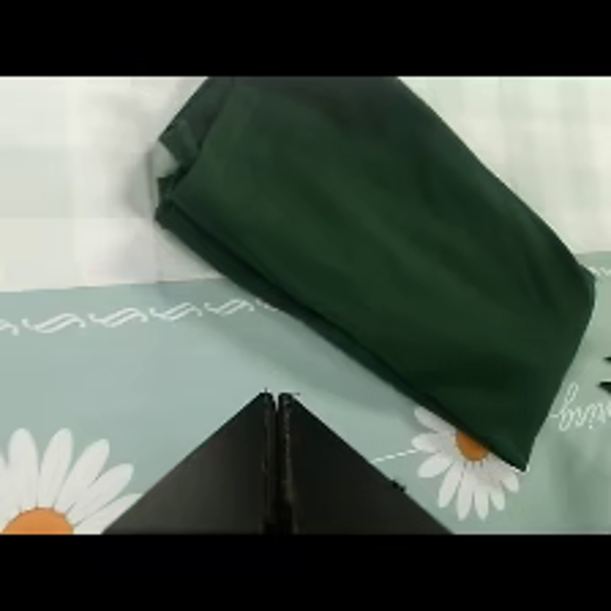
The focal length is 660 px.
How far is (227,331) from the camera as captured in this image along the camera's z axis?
403 millimetres

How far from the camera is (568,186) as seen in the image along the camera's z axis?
0.574 metres

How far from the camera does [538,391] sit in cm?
49.8

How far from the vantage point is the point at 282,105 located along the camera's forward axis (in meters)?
0.419

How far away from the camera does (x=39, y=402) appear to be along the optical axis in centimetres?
34.6

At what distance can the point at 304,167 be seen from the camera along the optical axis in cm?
42.0

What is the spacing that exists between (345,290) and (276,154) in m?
0.097

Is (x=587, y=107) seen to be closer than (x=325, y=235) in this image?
No

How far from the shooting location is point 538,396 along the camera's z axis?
0.498 meters

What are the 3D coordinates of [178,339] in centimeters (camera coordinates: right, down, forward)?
(-6.3, 1.4, 38.7)

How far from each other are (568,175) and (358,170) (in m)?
0.239

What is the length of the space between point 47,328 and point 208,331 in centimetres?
9.3

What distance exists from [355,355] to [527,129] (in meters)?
0.267

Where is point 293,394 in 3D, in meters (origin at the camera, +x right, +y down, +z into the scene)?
(0.005, 0.050, 0.416)

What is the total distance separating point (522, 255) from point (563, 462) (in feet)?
0.569

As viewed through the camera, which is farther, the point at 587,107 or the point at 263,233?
the point at 587,107

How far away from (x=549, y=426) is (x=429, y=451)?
0.414 feet

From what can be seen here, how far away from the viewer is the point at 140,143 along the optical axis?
1.273 feet

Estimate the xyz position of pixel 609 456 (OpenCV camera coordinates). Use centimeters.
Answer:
(27.6, 12.0, 55.8)

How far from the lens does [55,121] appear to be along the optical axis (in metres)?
0.365

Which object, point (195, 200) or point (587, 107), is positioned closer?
point (195, 200)
